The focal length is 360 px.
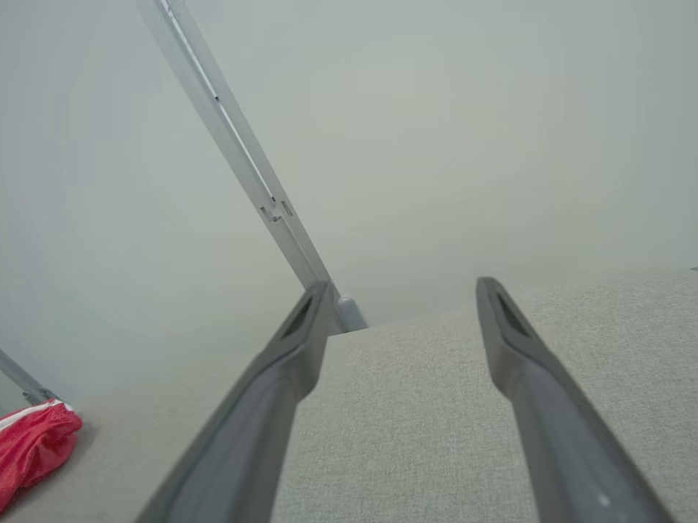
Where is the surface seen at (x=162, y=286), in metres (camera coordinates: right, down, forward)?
(-0.460, 0.063, 0.946)

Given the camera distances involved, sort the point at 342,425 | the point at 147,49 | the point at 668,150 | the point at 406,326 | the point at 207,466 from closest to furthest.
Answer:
the point at 207,466 < the point at 342,425 < the point at 406,326 < the point at 668,150 < the point at 147,49

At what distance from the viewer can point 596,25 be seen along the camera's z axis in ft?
1.656

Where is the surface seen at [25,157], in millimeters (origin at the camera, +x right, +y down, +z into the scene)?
(-696, -224, 826)

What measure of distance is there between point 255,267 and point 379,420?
0.583 m

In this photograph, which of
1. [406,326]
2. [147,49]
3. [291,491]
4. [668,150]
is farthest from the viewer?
[147,49]

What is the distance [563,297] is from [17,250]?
1229mm

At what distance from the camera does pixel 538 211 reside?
2.194 ft

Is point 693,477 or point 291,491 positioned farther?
point 291,491

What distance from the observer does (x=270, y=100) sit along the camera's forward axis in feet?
2.193

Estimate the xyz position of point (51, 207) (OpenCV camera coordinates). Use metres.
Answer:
(-0.676, -0.124, 0.879)

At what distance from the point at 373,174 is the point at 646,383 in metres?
0.545

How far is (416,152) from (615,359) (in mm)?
478

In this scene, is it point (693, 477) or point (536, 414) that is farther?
point (693, 477)

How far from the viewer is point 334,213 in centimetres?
75.9

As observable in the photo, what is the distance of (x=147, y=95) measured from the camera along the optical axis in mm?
709

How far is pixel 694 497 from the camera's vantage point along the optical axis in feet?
0.651

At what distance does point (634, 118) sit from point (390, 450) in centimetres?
65.9

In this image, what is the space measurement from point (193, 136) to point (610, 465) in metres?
0.811

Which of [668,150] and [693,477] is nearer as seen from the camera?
[693,477]

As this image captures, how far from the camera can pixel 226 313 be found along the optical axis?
955 mm

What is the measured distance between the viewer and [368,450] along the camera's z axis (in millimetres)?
334

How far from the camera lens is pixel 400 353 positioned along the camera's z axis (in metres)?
0.436
